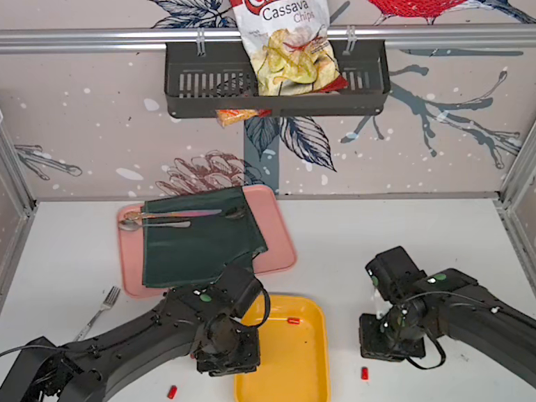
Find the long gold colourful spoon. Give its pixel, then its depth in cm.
(132, 213), 119.6 cm
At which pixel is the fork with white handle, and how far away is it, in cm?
(110, 300), 105.2 cm
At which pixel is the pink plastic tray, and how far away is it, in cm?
(279, 254), 111.1 cm
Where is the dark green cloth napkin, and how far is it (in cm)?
(168, 253), 112.2 cm
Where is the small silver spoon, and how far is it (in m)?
(127, 224), 1.160 m
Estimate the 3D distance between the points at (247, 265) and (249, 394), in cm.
29.3
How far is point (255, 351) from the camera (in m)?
0.792
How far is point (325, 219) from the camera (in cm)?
120.6
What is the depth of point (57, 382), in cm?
51.1
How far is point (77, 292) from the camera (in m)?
1.068
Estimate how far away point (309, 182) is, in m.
1.258
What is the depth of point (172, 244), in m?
1.135
